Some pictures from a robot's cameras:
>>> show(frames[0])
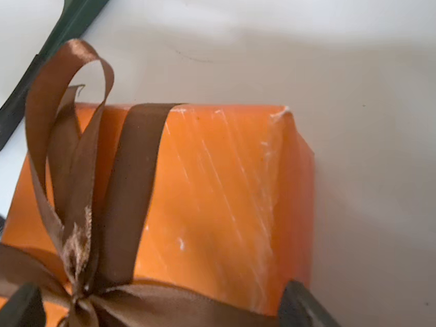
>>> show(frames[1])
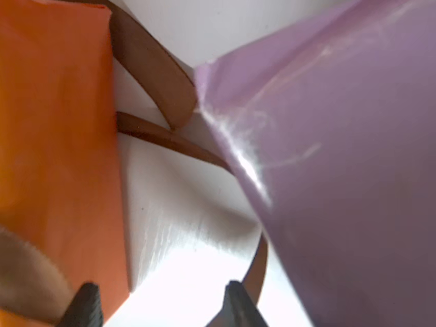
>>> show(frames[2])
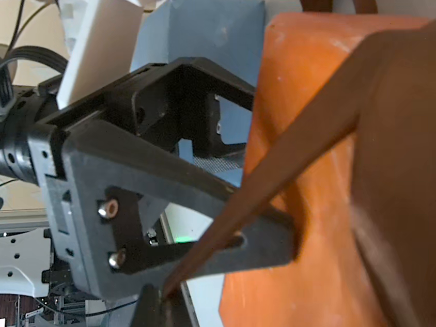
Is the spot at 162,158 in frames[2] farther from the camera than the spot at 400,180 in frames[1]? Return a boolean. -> true
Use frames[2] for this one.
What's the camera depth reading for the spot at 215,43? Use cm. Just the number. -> 24.6
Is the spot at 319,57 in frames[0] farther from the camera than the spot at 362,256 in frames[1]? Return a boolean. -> true
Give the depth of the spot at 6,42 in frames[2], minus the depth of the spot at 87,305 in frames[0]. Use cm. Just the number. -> 42.4
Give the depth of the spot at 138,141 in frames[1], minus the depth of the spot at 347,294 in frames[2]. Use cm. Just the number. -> 6.1
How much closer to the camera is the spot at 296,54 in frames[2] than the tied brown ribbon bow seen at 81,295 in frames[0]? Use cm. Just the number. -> 2.1
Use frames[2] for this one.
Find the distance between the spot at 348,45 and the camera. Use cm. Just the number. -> 10.0
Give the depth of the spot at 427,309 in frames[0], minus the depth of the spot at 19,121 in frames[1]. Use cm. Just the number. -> 6.7
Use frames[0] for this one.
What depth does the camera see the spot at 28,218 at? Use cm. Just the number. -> 16.6
